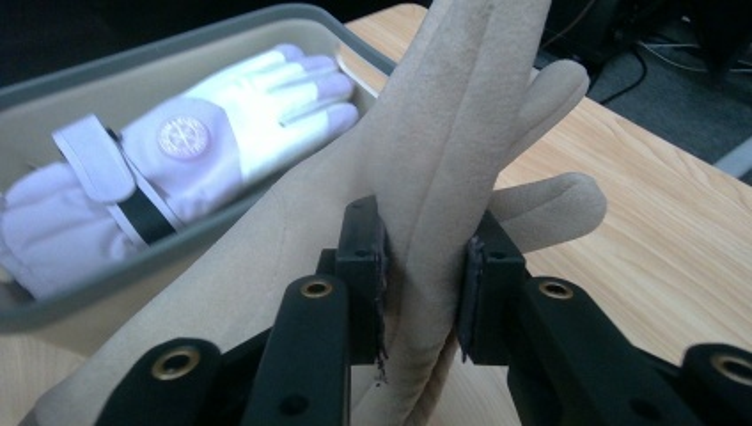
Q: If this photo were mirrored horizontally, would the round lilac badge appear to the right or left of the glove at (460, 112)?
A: Right
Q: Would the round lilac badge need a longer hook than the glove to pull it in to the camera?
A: Yes
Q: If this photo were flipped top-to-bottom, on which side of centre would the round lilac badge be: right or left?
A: Left
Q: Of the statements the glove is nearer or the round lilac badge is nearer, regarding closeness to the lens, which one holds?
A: The glove is nearer
